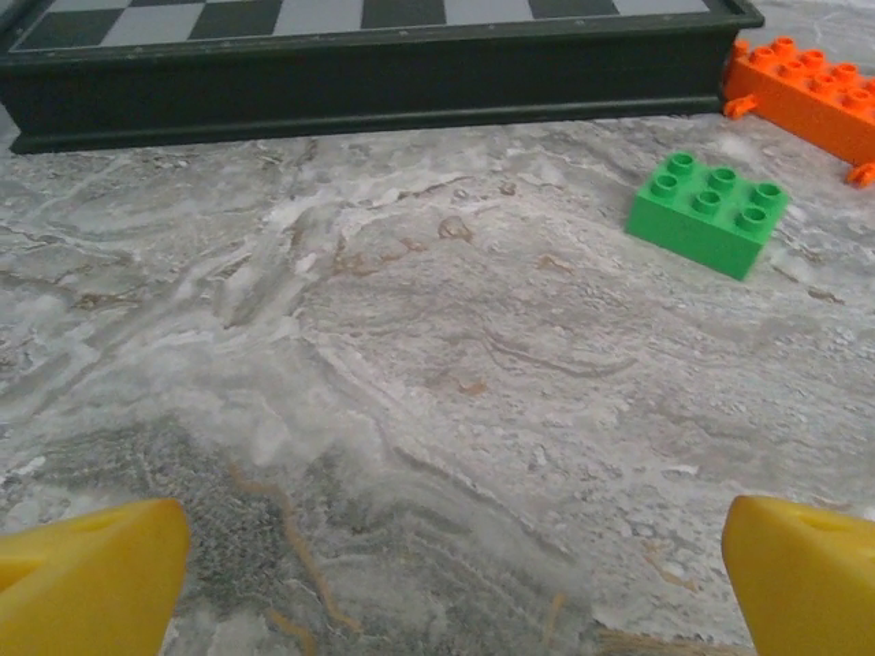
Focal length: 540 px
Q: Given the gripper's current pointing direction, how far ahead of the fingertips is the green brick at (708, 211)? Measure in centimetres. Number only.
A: 12.4
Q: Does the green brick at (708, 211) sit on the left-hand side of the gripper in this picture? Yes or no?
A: No.
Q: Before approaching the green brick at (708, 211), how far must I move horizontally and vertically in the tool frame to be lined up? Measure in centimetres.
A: 9.3 to the right and 2.7 up
